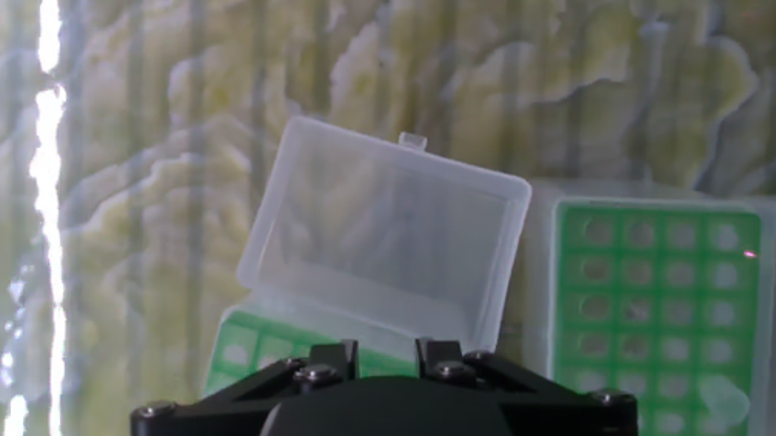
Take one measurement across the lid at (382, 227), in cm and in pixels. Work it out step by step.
Real size ≈ 16.2 cm
Edge pixels: (267, 191), (509, 267)
Apparent size = √((509 − 267)² + (267 − 191)²) = 254 px
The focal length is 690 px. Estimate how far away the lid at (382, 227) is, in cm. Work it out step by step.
Depth = focal length × real size ÷ apparent size = 690 × 16.2 ÷ 254 = 44.0 cm
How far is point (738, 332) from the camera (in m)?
0.300
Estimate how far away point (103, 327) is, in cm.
46.2
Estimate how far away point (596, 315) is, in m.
0.306
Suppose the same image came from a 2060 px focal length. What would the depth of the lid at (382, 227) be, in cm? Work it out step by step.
Depth = focal length × real size ÷ apparent size = 2060 × 16.2 ÷ 254 = 131.4 cm
